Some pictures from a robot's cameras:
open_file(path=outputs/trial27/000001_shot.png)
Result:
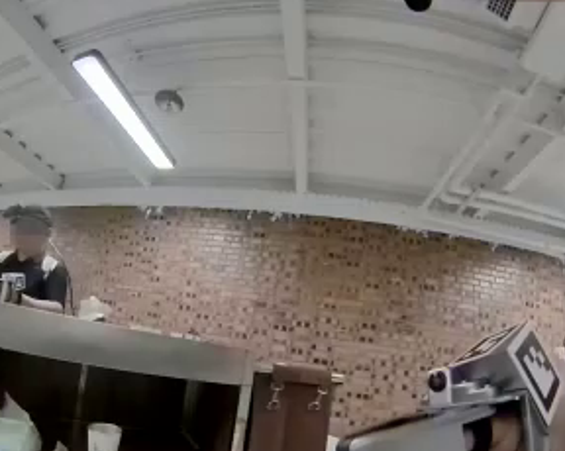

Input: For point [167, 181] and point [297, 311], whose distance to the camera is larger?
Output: Point [167, 181]
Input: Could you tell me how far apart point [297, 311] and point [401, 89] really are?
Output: Approximately 5.7 ft
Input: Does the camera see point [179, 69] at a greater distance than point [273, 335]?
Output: No
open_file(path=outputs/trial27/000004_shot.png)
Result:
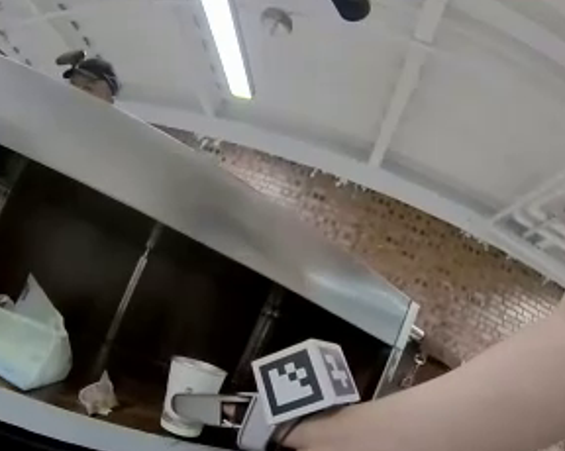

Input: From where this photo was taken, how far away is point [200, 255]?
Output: Approximately 2.2 ft
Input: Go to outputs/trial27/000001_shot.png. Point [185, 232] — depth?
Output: Approximately 8.8 ft
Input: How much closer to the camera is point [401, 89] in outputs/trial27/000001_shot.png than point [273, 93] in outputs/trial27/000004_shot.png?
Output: 2.1 ft
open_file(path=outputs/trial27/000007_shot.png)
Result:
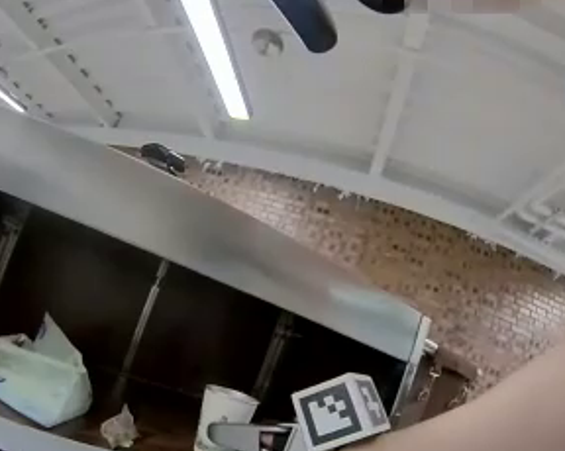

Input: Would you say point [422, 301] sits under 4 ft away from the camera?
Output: No
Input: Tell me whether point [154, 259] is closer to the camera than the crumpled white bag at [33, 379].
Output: No
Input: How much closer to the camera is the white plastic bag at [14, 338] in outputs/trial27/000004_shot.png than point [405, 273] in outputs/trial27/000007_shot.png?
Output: 6.6 ft
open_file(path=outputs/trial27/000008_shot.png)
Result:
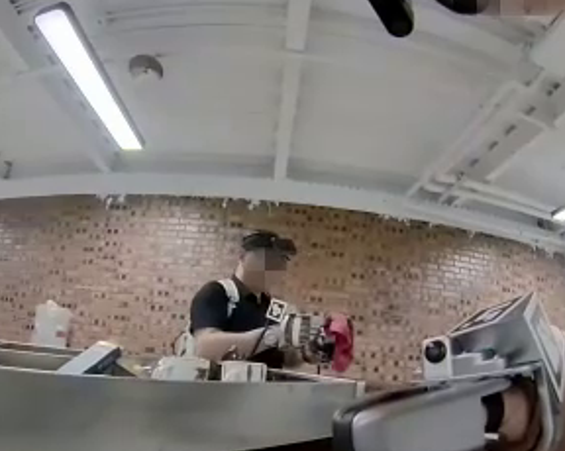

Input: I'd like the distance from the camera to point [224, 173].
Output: Approximately 8.4 ft
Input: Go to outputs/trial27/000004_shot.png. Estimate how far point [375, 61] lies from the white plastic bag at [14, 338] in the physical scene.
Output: Approximately 7.1 ft
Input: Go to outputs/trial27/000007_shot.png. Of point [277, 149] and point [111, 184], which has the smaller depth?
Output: Point [111, 184]
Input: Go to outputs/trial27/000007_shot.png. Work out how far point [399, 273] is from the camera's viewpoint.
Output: Approximately 7.4 ft
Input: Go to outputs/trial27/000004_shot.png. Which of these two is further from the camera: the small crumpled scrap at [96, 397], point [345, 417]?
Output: The small crumpled scrap at [96, 397]
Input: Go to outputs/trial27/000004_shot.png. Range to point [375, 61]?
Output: Approximately 6.1 ft
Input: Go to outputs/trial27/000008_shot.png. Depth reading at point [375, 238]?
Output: Approximately 8.2 ft
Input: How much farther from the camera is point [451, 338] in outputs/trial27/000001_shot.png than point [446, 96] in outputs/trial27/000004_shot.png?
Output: 1.1 ft
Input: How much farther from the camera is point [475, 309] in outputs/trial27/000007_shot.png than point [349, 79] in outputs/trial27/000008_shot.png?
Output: 0.9 ft
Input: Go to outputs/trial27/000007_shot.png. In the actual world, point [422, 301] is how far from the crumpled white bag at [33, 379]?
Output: Approximately 7.8 ft
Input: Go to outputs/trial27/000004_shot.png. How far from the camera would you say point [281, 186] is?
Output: Approximately 8.4 ft
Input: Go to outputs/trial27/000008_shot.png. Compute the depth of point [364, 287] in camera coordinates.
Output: Approximately 7.6 ft
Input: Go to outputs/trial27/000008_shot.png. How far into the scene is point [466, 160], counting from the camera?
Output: Approximately 7.7 ft
